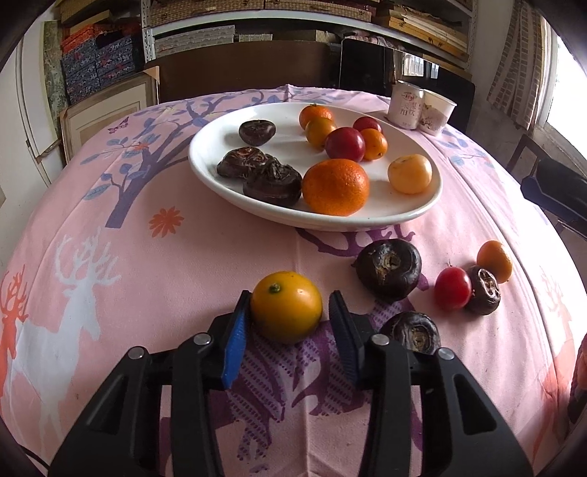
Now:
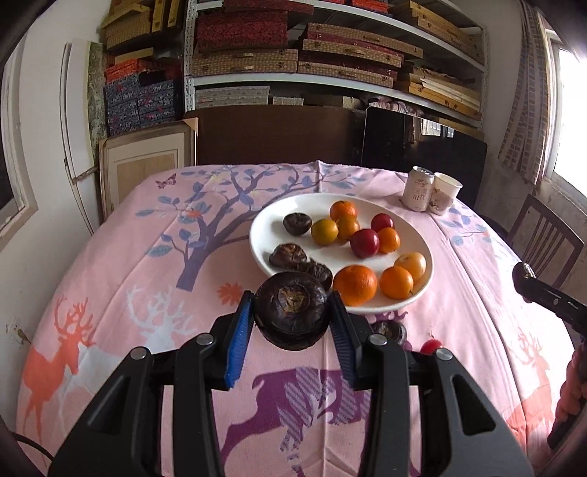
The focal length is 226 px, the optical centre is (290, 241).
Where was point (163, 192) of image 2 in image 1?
[113, 136]
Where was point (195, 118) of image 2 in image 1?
[156, 67]
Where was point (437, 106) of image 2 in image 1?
[420, 43]
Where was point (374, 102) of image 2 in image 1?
[350, 35]
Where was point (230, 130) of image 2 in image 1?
[194, 72]
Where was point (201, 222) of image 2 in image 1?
[146, 152]
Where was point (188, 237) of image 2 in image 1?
[128, 170]
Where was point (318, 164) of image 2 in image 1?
[287, 87]
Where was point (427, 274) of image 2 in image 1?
[434, 184]
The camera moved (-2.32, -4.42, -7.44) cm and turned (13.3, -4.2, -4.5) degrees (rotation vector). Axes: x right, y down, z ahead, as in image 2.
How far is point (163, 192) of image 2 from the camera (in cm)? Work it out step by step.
Match in image 1: (113, 136)
Lens distortion: too large to triangulate
Depth: about 45.4 cm
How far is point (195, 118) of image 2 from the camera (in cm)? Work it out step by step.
Match in image 1: (156, 67)
Lens distortion: too large to triangulate
Depth: about 93.7 cm
